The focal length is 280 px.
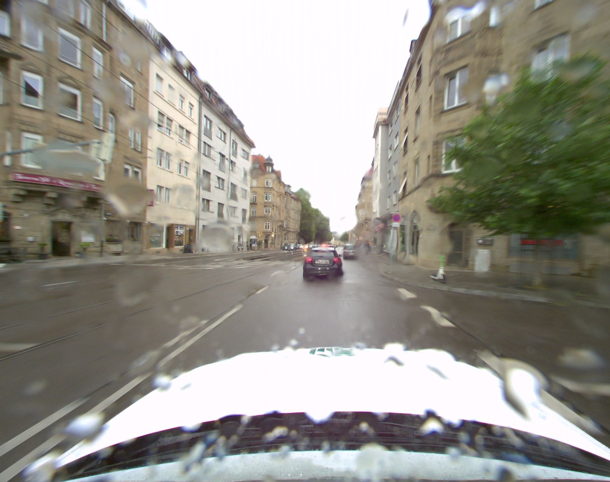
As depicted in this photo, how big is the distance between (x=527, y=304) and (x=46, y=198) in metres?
25.2

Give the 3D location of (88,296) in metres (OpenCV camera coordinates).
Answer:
(-6.02, 1.53, 8.29)

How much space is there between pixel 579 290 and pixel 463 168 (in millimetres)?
5381

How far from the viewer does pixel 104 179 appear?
69.4ft

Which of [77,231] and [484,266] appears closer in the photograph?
[484,266]

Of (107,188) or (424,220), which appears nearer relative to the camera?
(424,220)

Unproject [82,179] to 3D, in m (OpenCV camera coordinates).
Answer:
(-14.58, -4.03, 19.67)

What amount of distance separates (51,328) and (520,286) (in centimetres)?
1185

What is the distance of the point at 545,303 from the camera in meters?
6.54

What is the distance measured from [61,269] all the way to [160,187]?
1432cm

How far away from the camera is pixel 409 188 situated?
2053cm

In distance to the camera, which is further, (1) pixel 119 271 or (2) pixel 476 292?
(1) pixel 119 271

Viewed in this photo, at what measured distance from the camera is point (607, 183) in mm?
5555

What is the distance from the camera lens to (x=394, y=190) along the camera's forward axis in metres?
26.7

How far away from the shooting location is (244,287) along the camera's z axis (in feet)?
32.5

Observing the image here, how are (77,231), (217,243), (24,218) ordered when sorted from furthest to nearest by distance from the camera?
(217,243) → (77,231) → (24,218)

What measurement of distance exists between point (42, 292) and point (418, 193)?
1808cm

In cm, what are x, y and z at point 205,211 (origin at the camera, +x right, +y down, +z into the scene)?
(-1277, -382, 3726)

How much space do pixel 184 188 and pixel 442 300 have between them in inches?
1238

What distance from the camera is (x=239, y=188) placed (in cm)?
4802

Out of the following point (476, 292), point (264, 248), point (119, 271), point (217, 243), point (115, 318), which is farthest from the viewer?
point (264, 248)

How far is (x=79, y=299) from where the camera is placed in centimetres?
775

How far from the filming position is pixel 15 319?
5.81m
